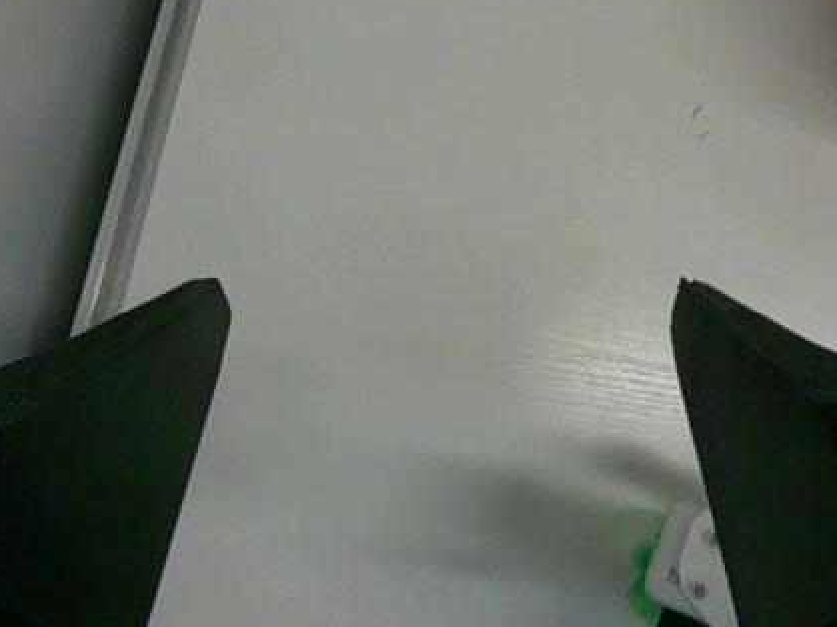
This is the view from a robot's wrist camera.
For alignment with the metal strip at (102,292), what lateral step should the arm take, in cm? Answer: Left by 22.7 centimeters.
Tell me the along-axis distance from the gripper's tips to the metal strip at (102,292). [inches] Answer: Around 7.5 inches.
